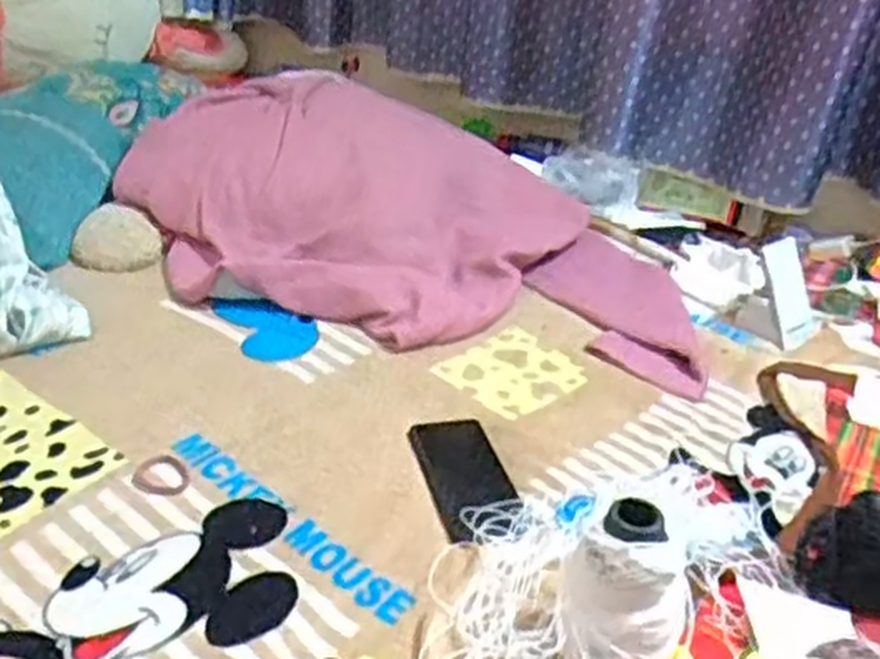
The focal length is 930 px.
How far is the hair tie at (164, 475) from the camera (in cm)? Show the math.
Opposite edges: (132, 476), (189, 476)
Physical span across the line of sight ≈ 5.1 cm
Span in the image = 189 − 132 = 57 px
Distance = focal length × physical span / span in the image = 930 × 5.1 / 57 = 83.2 cm
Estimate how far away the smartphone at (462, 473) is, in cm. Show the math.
Opposite edges: (423, 423), (470, 540)
Physical span across the line of sight ≈ 12.1 cm
Span in the image = √((470 − 423)² + (540 − 423)²) = 126 px
Distance = focal length × physical span / span in the image = 930 × 12.1 / 126 = 89.3 cm
